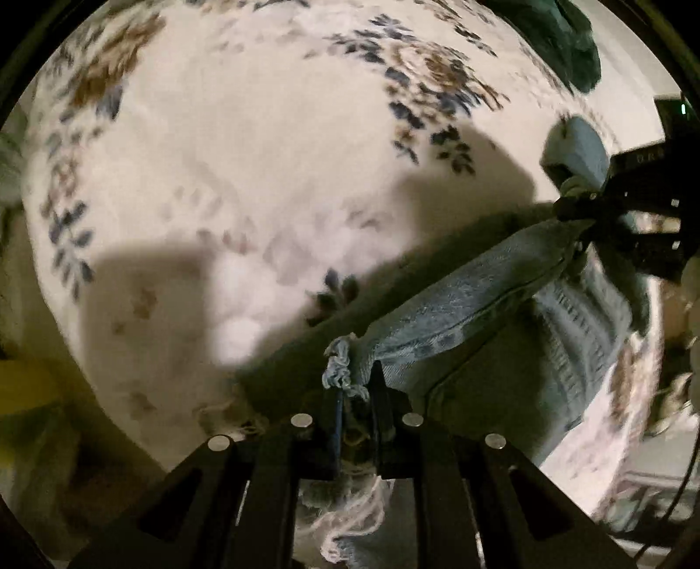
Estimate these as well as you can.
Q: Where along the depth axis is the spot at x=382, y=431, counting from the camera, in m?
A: Approximately 0.079 m.
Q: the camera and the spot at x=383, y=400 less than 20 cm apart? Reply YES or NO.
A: YES.
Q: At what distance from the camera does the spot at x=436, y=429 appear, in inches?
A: Approximately 3.0 in.
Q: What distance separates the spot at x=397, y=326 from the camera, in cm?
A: Approximately 12.0 cm.
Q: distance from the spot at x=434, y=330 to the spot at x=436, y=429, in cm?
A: Approximately 5.6 cm.
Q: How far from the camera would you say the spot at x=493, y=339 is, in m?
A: Approximately 0.160 m.
